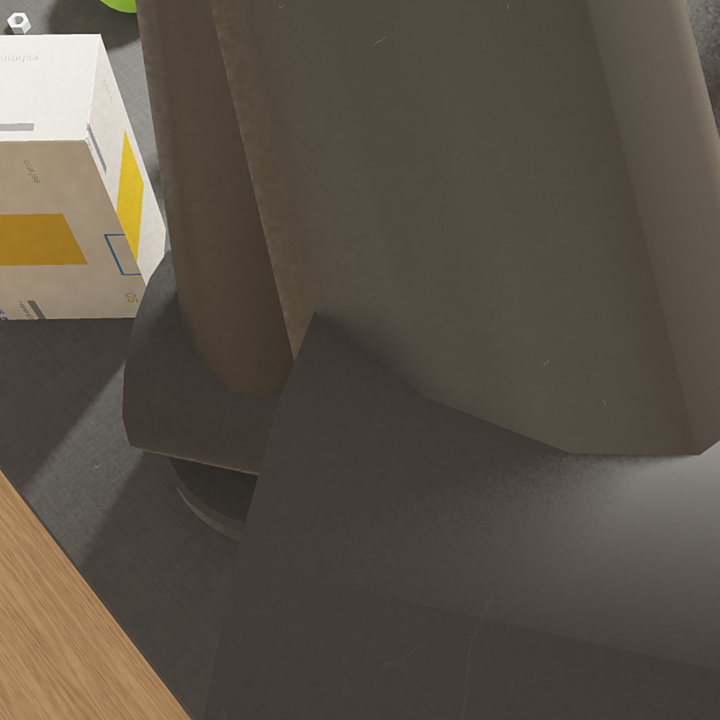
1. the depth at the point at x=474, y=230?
Looks like 13.0cm.
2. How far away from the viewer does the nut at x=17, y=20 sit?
Maybe 67.4cm.
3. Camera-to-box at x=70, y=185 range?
45.0cm or so.
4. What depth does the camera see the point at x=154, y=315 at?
42.0cm.
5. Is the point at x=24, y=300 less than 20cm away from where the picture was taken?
No.
